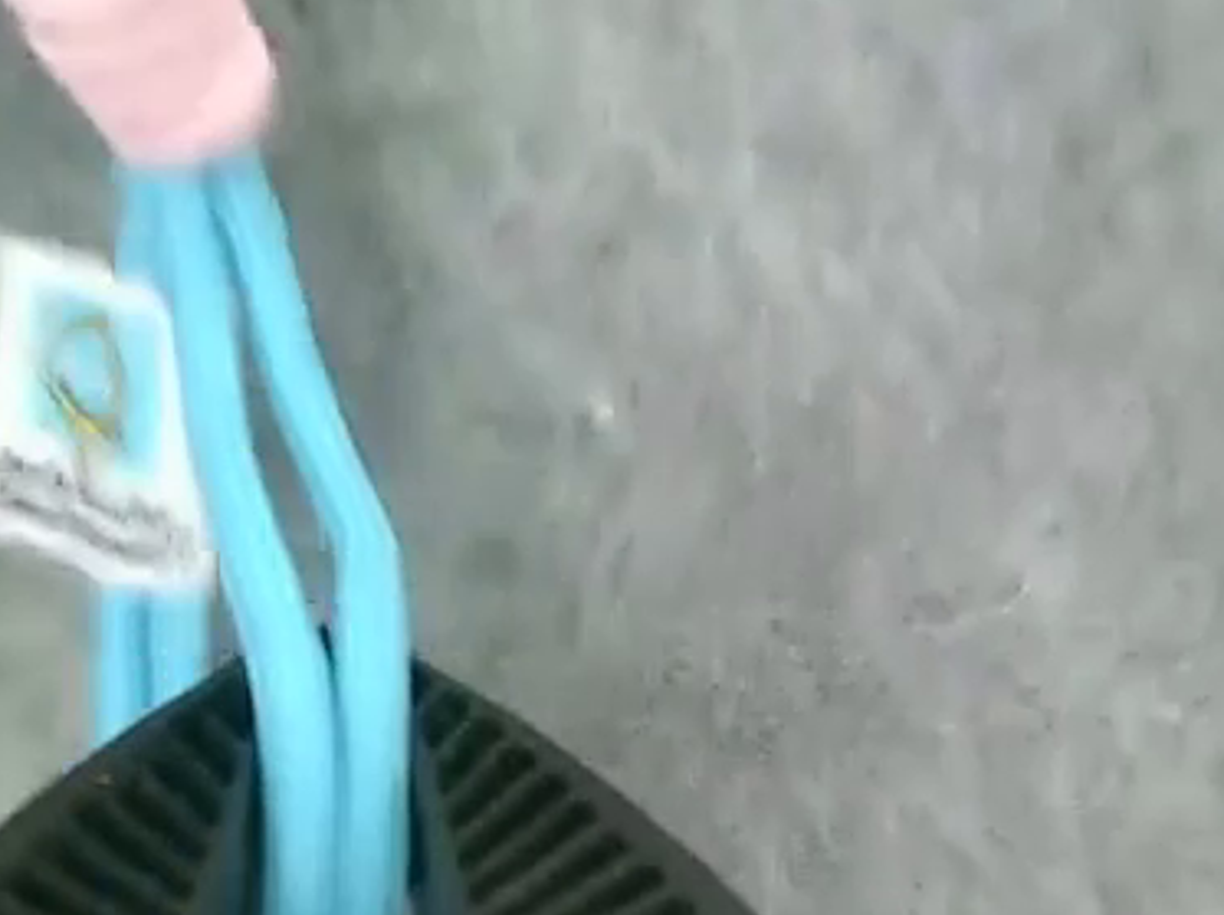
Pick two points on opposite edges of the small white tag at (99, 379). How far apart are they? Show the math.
Real size: about 3.3 cm
Edge pixels: (77, 567), (112, 271)
Apparent size = sqrt((112 - 77)^2 + (567 - 271)^2) = 298 px
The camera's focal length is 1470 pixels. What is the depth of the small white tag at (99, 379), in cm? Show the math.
Depth = focal length * real size / apparent size = 1470 * 3.3 / 298 = 16.3 cm
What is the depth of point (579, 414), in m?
0.190
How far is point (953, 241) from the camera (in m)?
0.218
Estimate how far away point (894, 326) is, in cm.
21.2
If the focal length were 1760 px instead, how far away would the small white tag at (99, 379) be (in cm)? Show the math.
Depth = focal length * real size / apparent size = 1760 * 3.3 / 298 = 19.5 cm
